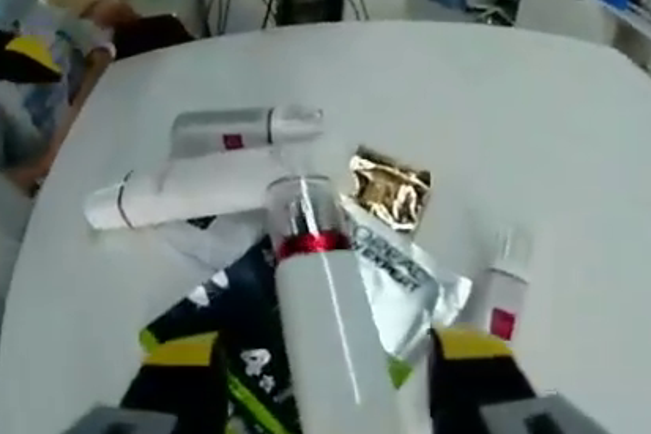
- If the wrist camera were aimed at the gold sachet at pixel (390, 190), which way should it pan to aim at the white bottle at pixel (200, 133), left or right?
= left
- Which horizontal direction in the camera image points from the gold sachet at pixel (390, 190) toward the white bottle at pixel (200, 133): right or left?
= left
